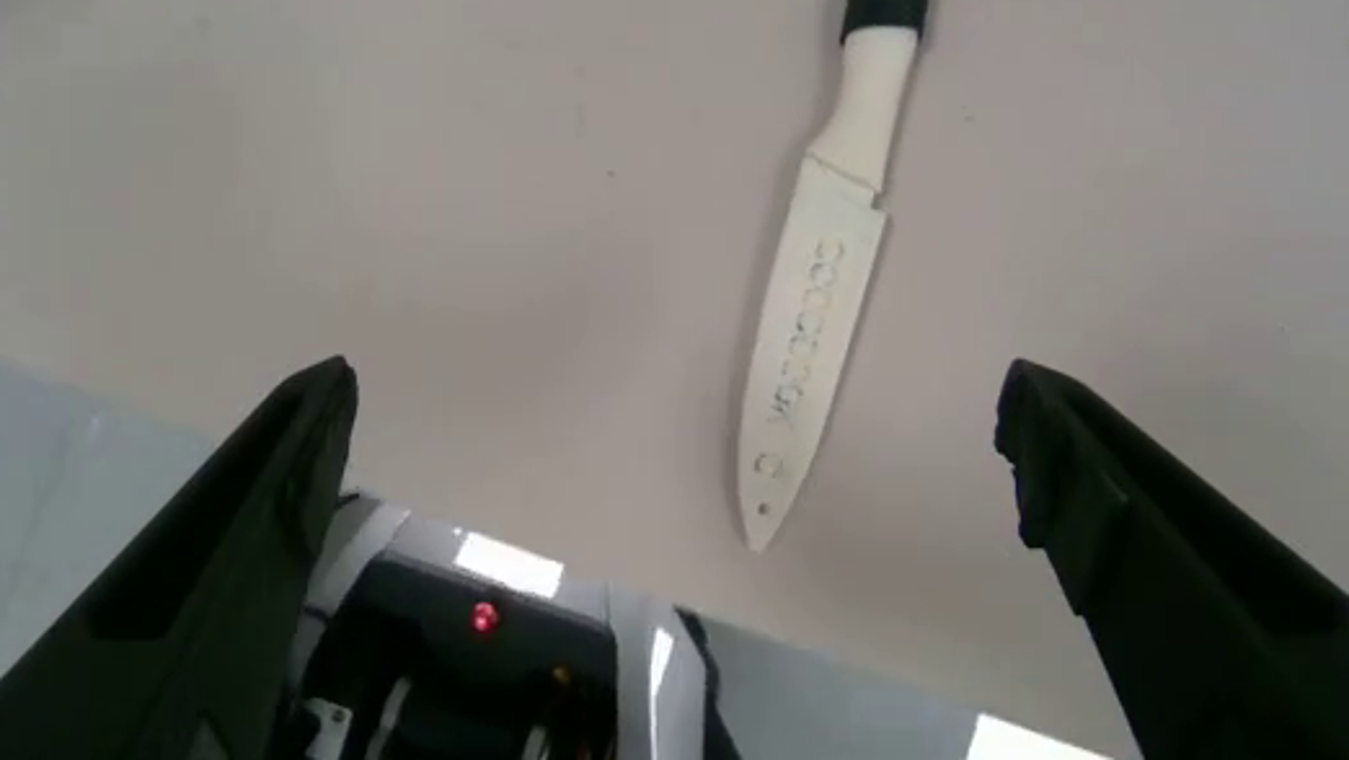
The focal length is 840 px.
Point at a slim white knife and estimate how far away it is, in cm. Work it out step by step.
Position in the image: (830, 228)
Edge pixels: (783, 229), (875, 254)
Size in the image = sqrt((875 - 783)**2 + (254 - 229)**2) = 95 px
True size ~ 2.7 cm
Depth = focal length * true size / size in the image = 840 * 2.7 / 95 = 23.9 cm
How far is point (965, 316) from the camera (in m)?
0.234
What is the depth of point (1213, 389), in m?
0.225
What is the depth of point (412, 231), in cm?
25.8
